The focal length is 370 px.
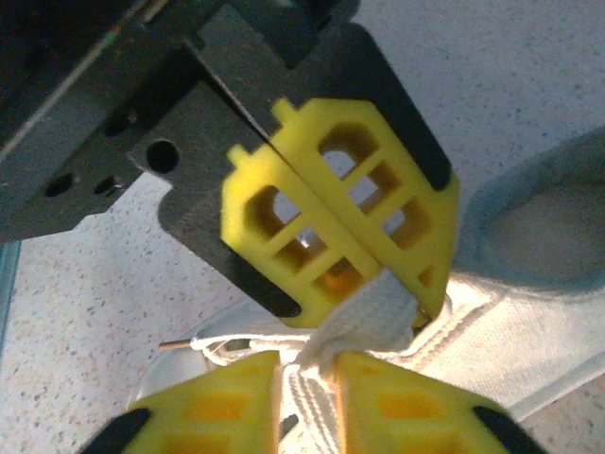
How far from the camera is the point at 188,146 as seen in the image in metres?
0.07

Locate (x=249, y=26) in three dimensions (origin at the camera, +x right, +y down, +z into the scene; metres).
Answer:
(-0.009, -0.035, 0.062)

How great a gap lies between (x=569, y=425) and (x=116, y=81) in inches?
7.57

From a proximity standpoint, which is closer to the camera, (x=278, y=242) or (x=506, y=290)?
(x=278, y=242)

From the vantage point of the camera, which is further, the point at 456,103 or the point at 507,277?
the point at 456,103

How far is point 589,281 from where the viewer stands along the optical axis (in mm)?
103

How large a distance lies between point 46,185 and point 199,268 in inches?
7.05

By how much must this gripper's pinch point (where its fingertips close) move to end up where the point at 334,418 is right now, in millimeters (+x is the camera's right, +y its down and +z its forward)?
(8, 23, 20)

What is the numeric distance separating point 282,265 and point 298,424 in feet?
0.26

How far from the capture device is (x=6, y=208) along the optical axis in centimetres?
6.7

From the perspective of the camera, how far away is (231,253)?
7.6 centimetres

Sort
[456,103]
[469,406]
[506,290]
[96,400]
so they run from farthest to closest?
[456,103]
[96,400]
[506,290]
[469,406]

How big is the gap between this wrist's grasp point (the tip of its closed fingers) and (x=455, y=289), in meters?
0.05

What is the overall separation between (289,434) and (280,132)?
0.11m

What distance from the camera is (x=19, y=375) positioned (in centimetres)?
23.7

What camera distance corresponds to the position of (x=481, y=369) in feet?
0.37

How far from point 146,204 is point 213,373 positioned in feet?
0.80

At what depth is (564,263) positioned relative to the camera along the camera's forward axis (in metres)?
0.16

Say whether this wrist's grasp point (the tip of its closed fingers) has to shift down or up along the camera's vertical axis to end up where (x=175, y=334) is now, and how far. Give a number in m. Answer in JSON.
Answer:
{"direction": "down", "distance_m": 0.027}

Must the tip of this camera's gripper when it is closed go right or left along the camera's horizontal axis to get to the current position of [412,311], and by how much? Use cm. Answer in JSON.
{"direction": "right", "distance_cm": 2.4}

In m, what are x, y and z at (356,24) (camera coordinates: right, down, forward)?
(0.009, -0.037, 0.065)

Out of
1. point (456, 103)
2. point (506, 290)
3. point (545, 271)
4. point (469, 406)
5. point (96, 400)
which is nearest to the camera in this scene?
point (469, 406)

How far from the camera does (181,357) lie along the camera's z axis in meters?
0.15

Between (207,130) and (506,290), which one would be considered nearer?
(207,130)

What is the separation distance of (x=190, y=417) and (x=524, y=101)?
26.6 centimetres

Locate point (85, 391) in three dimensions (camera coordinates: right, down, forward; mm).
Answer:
(-130, 95, 218)

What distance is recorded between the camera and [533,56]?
0.844 ft
